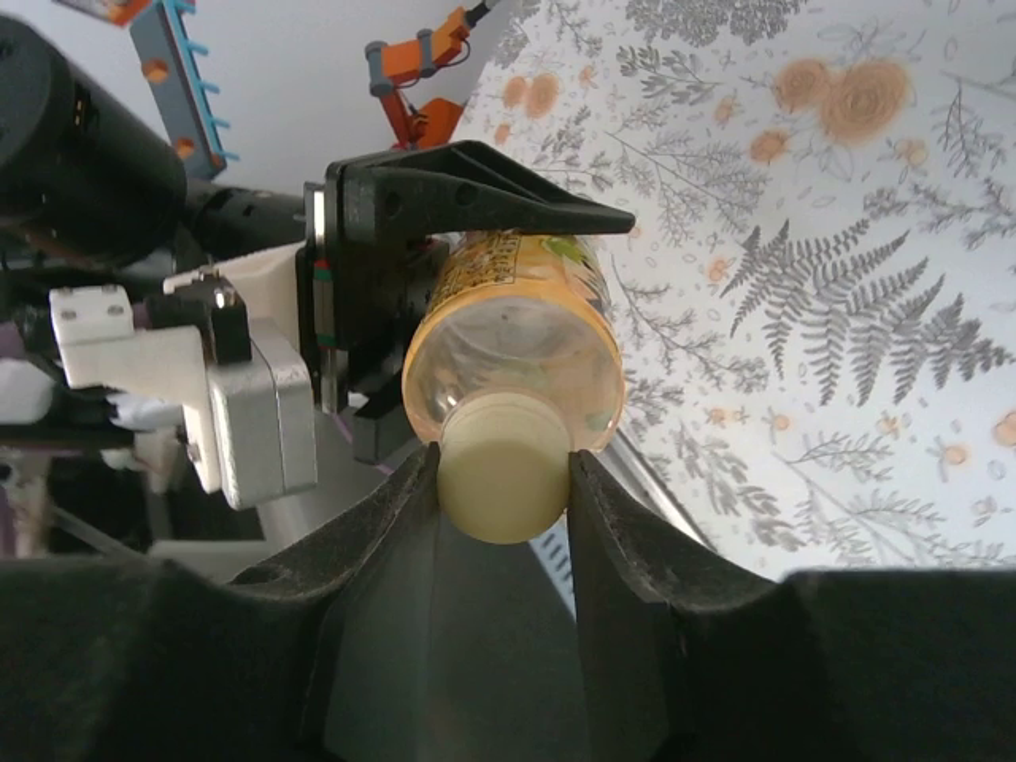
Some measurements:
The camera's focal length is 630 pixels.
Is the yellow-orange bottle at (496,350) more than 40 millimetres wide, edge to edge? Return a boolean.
True

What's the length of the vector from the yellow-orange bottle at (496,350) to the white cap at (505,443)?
40 millimetres.

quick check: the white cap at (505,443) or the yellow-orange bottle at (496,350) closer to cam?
The white cap.

